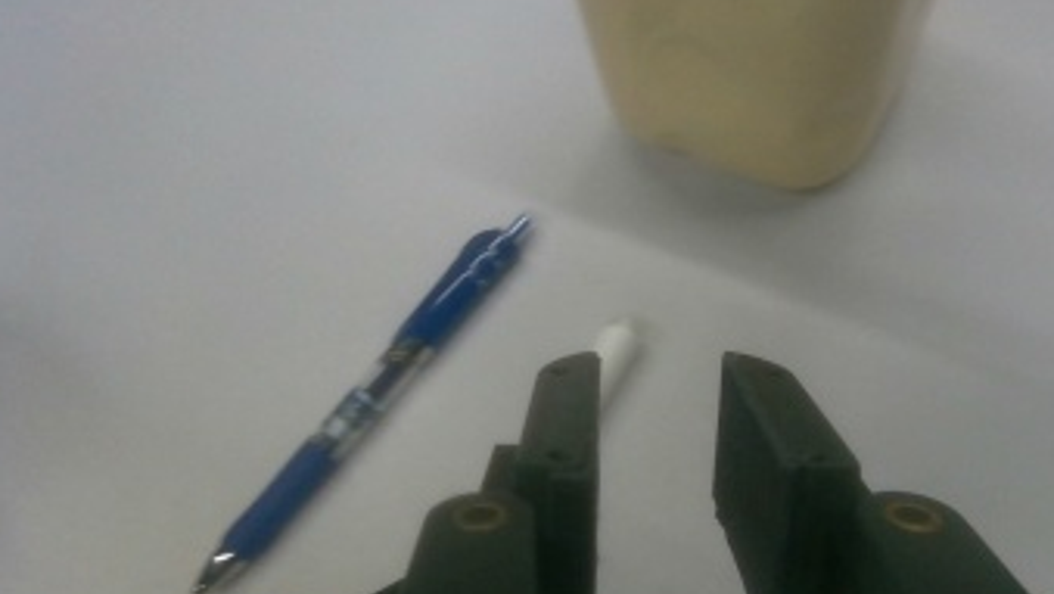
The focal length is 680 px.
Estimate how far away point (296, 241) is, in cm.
24.1
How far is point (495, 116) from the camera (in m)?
0.244
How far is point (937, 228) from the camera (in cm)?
19.8
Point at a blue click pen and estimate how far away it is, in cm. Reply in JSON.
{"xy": [486, 259], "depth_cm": 21.3}
